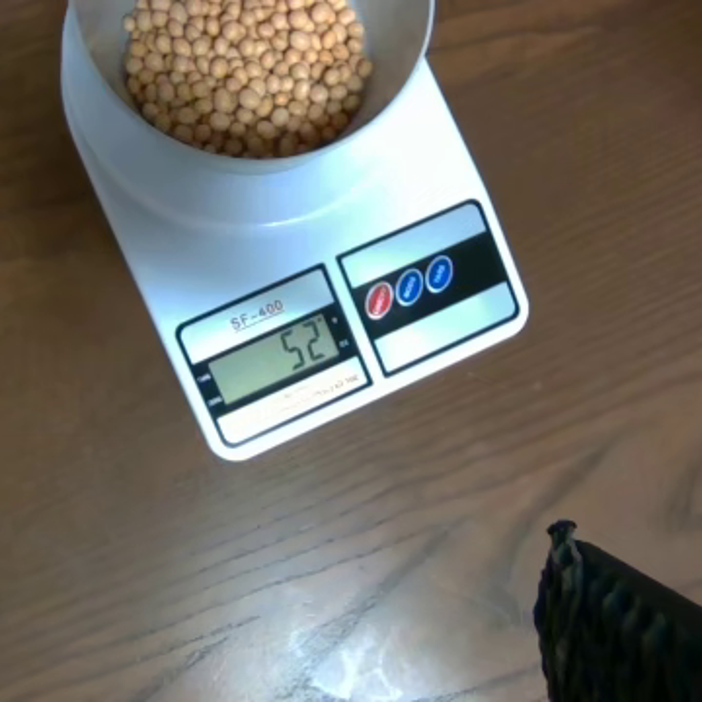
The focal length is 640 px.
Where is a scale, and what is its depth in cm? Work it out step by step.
Pixel: (324, 272)
Opposite edges: (121, 249), (447, 105)
Size in pixels = √((447 − 121)² + (249 − 105)²) = 356 px
Actual size ≈ 15.2 cm
Distance from the camera = focal length × actual size ÷ size in pixels = 640 × 15.2 ÷ 356 = 27.3 cm
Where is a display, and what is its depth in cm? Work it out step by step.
Pixel: (293, 350)
Opposite edges: (216, 384), (330, 334)
Size in pixels = √((330 − 216)² + (384 − 334)²) = 124 px
Actual size ≈ 5.2 cm
Distance from the camera = focal length × actual size ÷ size in pixels = 640 × 5.2 ÷ 124 = 26.8 cm
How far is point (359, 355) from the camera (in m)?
0.27
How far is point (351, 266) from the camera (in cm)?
26.4
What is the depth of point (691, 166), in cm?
30.4
